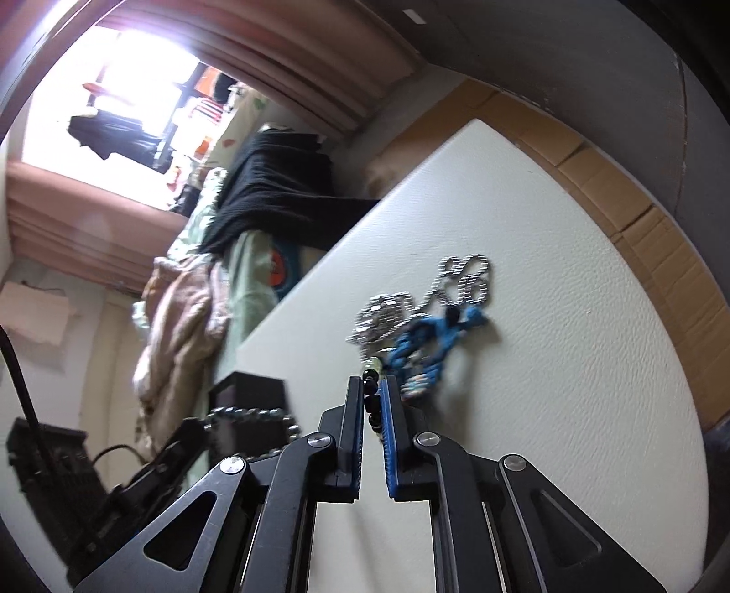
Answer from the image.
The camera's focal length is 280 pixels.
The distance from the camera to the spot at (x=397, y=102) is 109.7 cm.
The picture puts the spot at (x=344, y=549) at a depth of 16.0 cm.
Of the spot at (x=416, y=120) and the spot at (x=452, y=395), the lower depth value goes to the spot at (x=452, y=395).
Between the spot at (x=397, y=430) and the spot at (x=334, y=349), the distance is 15.6 cm.
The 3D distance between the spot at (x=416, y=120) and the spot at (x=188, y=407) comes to 128.3 cm.
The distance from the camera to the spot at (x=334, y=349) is 23.4 cm.
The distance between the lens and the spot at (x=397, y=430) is 8.3 cm.
